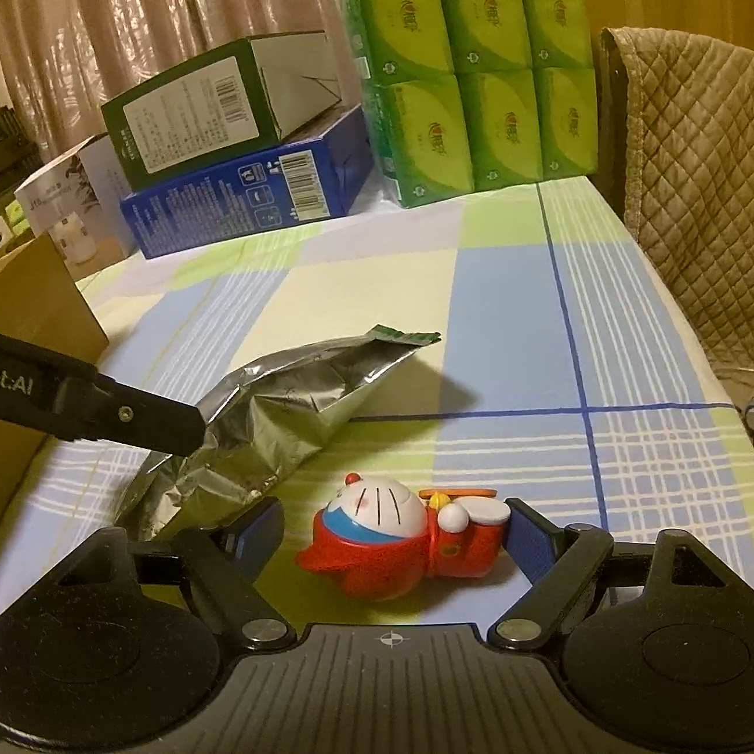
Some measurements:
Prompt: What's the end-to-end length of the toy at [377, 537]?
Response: ~5.6 cm

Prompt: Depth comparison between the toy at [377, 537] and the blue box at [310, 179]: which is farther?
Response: the blue box

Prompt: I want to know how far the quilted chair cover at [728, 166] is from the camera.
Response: ~38.0 cm

